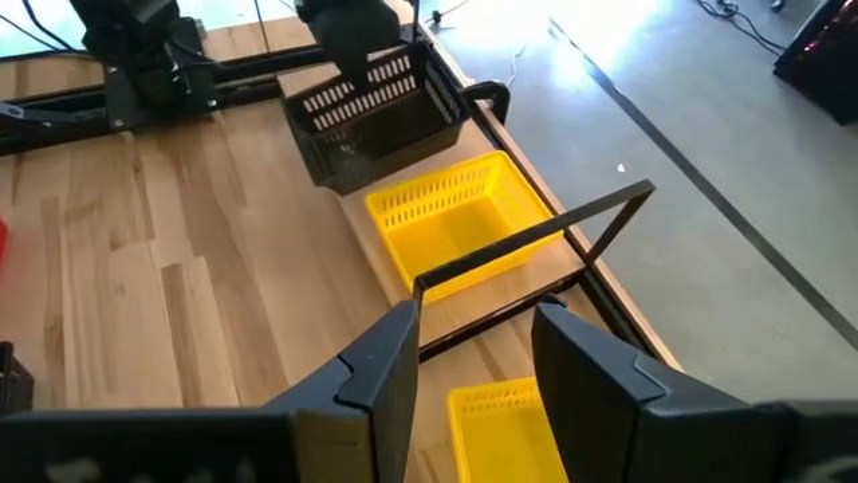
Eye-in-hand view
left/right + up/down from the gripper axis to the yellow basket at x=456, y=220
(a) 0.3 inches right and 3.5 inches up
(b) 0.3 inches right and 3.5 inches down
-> b
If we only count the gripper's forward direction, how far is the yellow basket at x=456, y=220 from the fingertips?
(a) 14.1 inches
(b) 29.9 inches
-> a
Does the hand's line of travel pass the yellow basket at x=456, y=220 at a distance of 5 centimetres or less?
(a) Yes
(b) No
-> b
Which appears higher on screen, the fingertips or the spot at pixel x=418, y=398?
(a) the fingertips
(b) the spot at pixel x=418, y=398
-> a
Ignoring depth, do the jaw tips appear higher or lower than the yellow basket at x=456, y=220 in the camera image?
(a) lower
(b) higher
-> a
